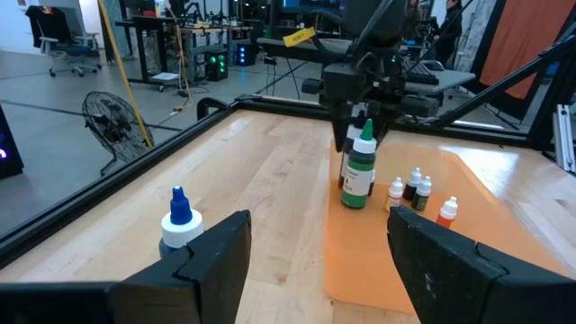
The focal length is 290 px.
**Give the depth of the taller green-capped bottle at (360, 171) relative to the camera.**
0.370 metres.

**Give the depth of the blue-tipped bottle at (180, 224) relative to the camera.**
0.194 metres.

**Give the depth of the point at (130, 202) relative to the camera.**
0.372 metres.

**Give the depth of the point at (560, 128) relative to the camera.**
0.608 metres.

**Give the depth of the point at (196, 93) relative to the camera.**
4.180 metres.

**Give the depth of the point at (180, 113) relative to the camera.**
3.396 metres.

